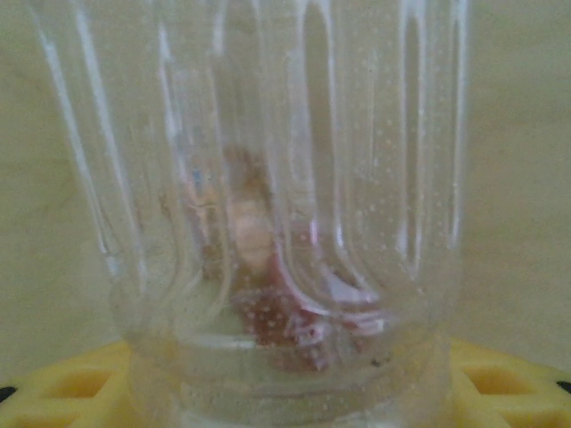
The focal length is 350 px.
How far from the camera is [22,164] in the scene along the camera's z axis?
0.549 ft

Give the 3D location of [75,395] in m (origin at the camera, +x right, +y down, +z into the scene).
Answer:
(-0.041, 0.036, 0.069)

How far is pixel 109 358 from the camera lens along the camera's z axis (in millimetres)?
72

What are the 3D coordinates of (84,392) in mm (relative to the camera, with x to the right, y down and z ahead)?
(-40, 36, 70)

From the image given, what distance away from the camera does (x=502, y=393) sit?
0.067m

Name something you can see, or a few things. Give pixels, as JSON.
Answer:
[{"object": "clear ribbed bottle", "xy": [285, 224]}]

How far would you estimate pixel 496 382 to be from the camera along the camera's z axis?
0.224 feet

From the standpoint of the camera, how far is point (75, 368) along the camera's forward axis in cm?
6.9

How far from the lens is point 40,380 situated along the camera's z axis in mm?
64

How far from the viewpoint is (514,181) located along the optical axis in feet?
0.622

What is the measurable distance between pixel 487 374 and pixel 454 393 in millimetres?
14

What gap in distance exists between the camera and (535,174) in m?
0.188

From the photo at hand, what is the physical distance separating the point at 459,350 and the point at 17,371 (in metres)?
0.218

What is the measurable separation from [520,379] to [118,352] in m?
0.080
